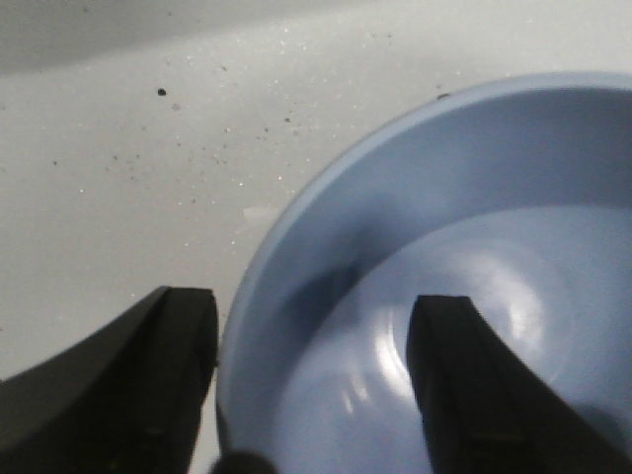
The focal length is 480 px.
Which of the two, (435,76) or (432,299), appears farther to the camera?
(435,76)

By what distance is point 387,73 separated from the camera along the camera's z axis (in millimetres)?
146

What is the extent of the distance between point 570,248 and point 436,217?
0.138 feet

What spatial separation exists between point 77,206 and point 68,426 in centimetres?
10.5

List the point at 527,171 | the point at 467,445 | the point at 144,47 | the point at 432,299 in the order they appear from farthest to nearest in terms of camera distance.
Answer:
1. the point at 144,47
2. the point at 527,171
3. the point at 432,299
4. the point at 467,445

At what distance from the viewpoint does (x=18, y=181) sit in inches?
6.24

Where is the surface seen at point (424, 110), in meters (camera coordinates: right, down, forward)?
(0.022, -0.022, 0.100)

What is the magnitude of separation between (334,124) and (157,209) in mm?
63

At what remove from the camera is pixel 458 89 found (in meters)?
0.14

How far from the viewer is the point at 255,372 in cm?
11.2

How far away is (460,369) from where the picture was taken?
87 millimetres

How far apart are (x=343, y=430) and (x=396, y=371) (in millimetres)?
24

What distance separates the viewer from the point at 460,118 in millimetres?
104

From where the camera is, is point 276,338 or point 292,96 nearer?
point 276,338

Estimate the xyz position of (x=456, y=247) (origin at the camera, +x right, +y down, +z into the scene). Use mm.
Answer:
(43, 10, 150)

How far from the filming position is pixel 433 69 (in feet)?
0.47

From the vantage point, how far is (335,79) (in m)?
0.15

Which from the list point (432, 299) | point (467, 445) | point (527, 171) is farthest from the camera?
point (527, 171)

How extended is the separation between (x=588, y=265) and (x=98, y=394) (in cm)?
13.7

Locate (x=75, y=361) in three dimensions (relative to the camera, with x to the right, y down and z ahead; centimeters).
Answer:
(-3.9, 2.4, 7.9)

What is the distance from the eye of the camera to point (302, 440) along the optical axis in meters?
0.13

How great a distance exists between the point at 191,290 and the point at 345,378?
0.194 feet

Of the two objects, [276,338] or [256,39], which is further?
[256,39]
